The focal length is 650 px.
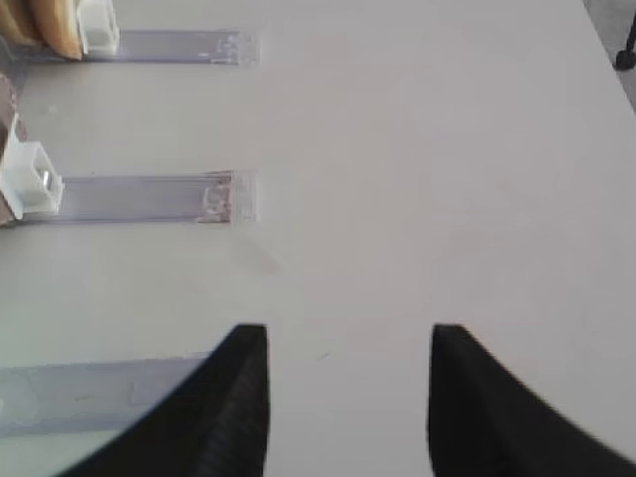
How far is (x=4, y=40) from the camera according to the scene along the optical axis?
1.600ft

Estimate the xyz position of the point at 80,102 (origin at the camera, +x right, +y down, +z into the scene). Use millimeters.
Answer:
(-163, -93, 457)

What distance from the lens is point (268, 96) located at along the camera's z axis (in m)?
0.473

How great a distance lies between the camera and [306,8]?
54.0 centimetres

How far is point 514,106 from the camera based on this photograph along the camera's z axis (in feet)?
1.580

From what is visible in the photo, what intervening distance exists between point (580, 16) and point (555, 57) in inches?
2.77

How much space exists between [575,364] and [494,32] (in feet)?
0.996

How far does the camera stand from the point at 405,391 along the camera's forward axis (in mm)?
341

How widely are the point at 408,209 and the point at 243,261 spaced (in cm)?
11.2

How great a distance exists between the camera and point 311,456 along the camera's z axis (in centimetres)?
31.8

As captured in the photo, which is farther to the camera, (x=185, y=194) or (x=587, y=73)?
(x=587, y=73)

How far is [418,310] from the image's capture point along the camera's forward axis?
14.62 inches

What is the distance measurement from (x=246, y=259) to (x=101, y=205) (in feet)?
0.319

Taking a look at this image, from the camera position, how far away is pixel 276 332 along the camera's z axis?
35.8 centimetres

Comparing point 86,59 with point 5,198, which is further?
point 86,59

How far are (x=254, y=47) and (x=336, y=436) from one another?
12.27 inches

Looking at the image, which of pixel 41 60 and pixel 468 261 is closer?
pixel 468 261

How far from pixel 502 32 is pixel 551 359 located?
301 mm

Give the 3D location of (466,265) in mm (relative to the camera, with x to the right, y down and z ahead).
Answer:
(91, 16, 392)

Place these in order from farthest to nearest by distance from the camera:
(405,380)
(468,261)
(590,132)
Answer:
(590,132) > (468,261) > (405,380)

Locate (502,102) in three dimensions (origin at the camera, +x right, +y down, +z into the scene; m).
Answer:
(0.139, -0.102, 0.483)

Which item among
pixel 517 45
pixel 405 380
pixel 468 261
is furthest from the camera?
pixel 517 45

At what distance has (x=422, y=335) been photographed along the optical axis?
1.185 ft
